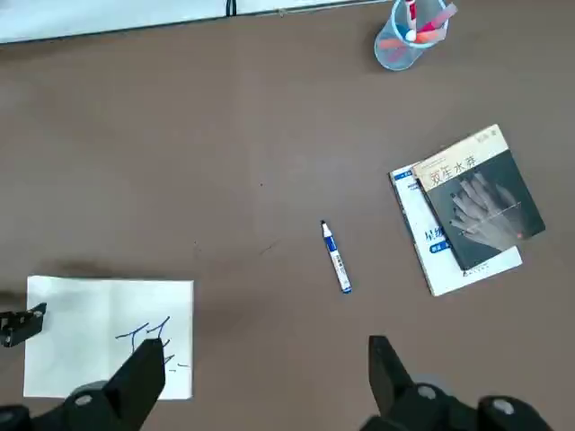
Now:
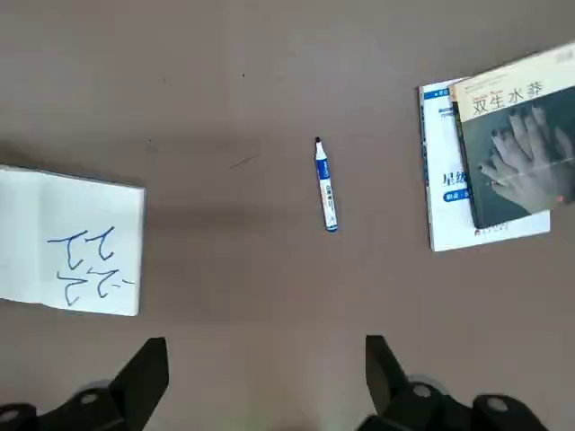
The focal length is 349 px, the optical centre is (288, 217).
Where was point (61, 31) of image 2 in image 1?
[130, 176]
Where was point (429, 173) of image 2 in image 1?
[413, 234]
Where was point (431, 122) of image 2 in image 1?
[404, 195]
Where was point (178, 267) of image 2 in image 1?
[224, 344]
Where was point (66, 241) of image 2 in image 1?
[131, 335]
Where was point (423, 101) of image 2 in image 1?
[395, 182]
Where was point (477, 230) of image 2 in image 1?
[464, 272]
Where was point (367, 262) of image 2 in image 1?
[381, 315]
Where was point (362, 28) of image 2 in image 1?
[340, 141]
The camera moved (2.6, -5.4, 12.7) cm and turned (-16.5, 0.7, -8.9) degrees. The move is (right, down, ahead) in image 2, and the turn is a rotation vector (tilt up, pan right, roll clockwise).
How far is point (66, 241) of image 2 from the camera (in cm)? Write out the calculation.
Match in image 1: (131, 335)
Lens distortion: small
Without the rotation = (131, 335) rotated by (16.5, -0.7, 8.9) degrees = (125, 206)
Parallax in x = 125 − 66 = 59 px
Pixels from centre = 125 − 288 = -163 px
Depth = (focal length × move right − pixels from centre × move ahead) ÷ parallax = (349 × 2.6 − (-163) × 12.7) ÷ 59 = (907.4 − (-2070.1)) ÷ 59 = 2977.5 ÷ 59 = 50.5 cm
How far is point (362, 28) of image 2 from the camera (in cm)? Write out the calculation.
Match in image 1: (340, 141)
Lens distortion: small
Without the rotation = (340, 141) rotated by (16.5, -0.7, 8.9) degrees = (362, 36)
Parallax in y = 36 − 28 = 8 px, too small to triangulate
Depth ≈ 43.7 cm
